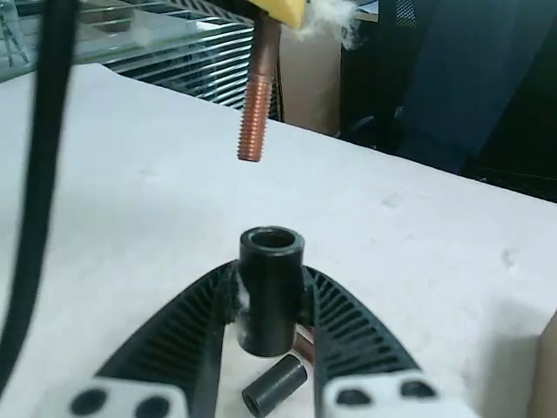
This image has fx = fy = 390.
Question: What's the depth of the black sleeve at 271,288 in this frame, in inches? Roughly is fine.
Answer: 5 in

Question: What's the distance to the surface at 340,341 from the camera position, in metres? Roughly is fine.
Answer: 0.09 m

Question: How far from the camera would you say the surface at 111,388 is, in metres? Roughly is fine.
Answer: 0.07 m

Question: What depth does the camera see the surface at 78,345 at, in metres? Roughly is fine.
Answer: 0.24 m

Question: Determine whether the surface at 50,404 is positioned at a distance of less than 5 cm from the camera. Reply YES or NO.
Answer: NO

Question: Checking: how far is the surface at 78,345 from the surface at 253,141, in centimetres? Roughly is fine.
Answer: 19 cm

